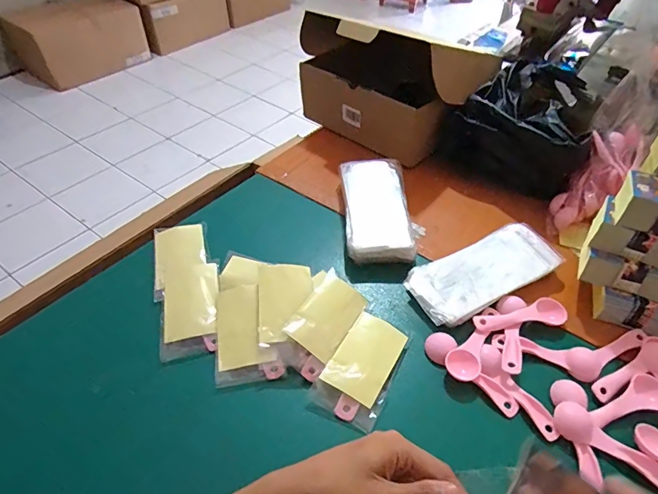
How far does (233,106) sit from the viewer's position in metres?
2.47

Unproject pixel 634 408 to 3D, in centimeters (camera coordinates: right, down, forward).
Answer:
(30.8, 16.3, 39.9)

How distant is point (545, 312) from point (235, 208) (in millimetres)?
438

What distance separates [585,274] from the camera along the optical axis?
0.47m

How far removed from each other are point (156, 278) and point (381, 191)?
31.0 centimetres

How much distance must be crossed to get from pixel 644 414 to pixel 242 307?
1.408 ft

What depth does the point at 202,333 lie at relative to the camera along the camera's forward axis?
467 mm

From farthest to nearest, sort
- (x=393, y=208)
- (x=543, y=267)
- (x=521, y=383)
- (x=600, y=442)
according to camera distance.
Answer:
(x=393, y=208) > (x=543, y=267) > (x=521, y=383) > (x=600, y=442)

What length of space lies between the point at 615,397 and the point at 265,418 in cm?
35.7

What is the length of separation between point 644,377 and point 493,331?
0.16 meters

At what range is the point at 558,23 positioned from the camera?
715 millimetres

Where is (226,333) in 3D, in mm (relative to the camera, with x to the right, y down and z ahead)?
(-109, 94, 461)

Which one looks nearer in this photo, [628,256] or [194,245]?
[628,256]

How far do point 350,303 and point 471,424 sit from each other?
0.18 meters

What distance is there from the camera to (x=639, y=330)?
0.46 metres

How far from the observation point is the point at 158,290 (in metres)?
0.51

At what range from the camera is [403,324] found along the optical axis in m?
0.48

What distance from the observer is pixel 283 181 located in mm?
672

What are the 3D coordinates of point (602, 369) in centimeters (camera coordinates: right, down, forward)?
(29.9, 13.4, 43.6)

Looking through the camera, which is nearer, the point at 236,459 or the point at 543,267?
the point at 236,459

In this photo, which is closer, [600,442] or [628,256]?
[600,442]

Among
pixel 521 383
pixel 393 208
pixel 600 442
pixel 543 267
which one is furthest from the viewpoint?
pixel 393 208

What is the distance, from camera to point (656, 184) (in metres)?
0.43
